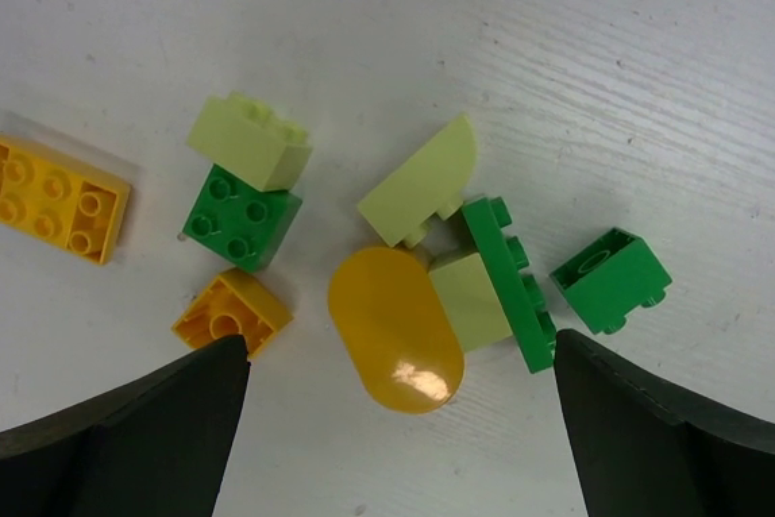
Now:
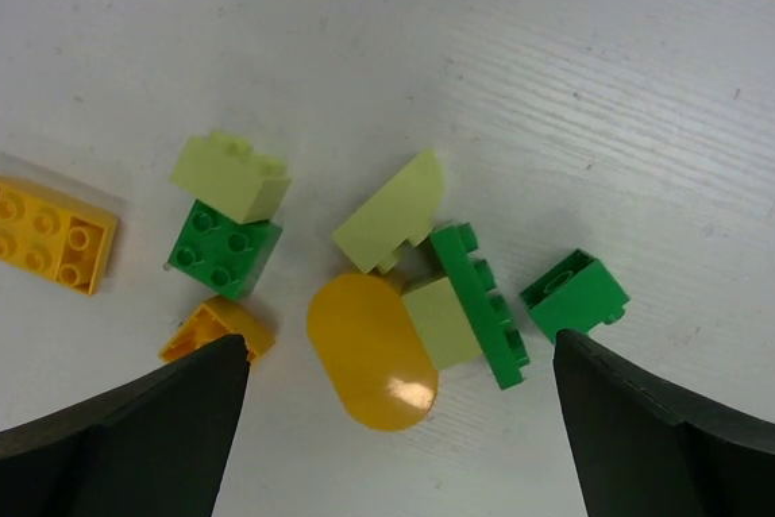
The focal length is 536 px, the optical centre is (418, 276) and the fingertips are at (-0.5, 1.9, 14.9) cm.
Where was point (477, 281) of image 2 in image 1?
[509, 258]
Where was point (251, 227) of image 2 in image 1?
[271, 196]
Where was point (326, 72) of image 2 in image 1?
[353, 33]
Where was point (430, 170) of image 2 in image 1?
[462, 140]
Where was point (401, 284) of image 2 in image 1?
[428, 259]
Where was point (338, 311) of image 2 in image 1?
[360, 286]
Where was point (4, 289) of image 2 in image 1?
[12, 257]
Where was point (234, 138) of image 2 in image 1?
[254, 101]
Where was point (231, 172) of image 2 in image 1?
[251, 136]
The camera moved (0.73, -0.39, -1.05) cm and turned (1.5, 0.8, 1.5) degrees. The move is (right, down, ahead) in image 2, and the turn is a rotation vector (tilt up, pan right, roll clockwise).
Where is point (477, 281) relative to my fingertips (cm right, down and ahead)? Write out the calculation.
Same point in image 1: (509, 258)
Lens distortion: small
With the camera's turn undone = (509, 258) rotated by (-1.5, -0.8, -1.5) degrees = (501, 270)
Shift in x = 501 − 477 = 24 px
Pixels from centre = 501 − 418 = 83 px
Depth = (focal length × move right − pixels from centre × move ahead) / shift = (536 × 0.73 − 83 × (-1.05)) / 24 = (391.28 − (-87.15)) / 24 = 478.43 / 24 = 19.9 cm
Right of the camera = (x − centre x) × depth / focal length = (477 − 418) × 19.9 / 536 = 2.2 cm
Down from the camera = (y − centre y) × depth / focal length = (281 − 276) × 19.9 / 536 = 0.2 cm
From the fingertips = (right, down, depth) − fingertips = (2.2, 0.2, 19.9) − (-0.5, 1.9, 14.9) = (2.7, -1.7, 5.0) cm
Between the fingers? no
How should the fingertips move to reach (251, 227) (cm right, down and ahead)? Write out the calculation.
Same point in image 1: (271, 196)
Lens distortion: small
With the camera's turn undone = (271, 196) rotated by (-1.5, -0.8, -1.5) degrees = (262, 214)
Shift in y = 214 − 227 = -13 px
Pixels from centre = 214 − 276 = -62 px
Depth = (focal length × move down − pixels from centre × move ahead) / shift = (536 × (-0.39) − (-62) × (-1.05)) / (-13) = (-209.04 − 65.1) / (-13) = -274.14 / (-13) = 21.1 cm
Right of the camera = (x − centre x) × depth / focal length = (251 − 418) × 21.1 / 536 = -6.6 cm
Down from the camera = (y − centre y) × depth / focal length = (227 − 276) × 21.1 / 536 = -1.9 cm
From the fingertips = (right, down, depth) − fingertips = (-6.6, -1.9, 21.1) − (-0.5, 1.9, 14.9) = (-6.1, -3.8, 6.2) cm
Between the fingers? no
